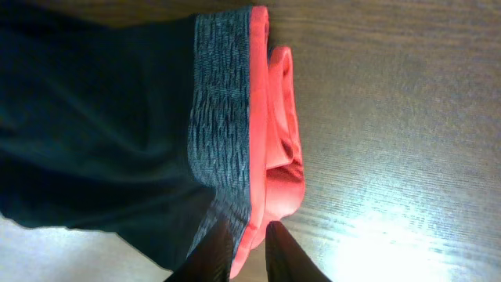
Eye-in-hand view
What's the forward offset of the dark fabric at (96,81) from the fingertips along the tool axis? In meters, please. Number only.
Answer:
0.132
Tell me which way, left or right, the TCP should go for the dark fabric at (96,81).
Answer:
left
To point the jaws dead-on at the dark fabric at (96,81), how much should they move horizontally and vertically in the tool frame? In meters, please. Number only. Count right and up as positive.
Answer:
(-0.123, 0.029)
